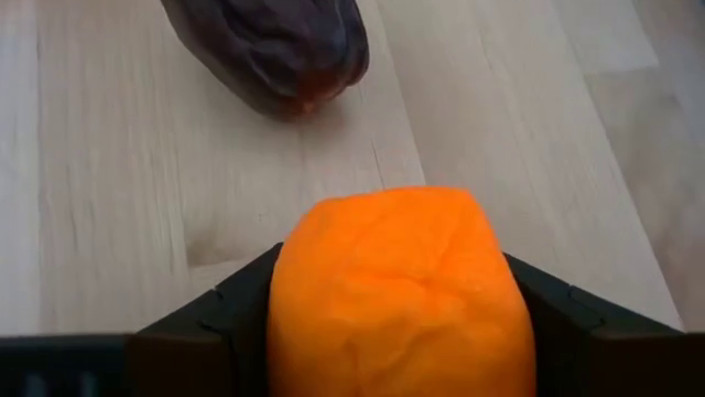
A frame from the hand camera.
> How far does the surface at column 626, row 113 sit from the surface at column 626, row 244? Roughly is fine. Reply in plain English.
Close to 65 millimeters.
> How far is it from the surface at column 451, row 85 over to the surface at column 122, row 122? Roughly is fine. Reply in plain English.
135 millimeters or so.
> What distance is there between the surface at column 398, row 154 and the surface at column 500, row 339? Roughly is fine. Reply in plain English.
I get 93 millimeters.
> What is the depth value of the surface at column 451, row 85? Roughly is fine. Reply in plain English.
Approximately 160 millimeters.
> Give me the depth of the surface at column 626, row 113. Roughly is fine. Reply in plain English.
Roughly 169 millimeters.
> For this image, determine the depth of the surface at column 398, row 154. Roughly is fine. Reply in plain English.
Roughly 147 millimeters from the viewpoint.
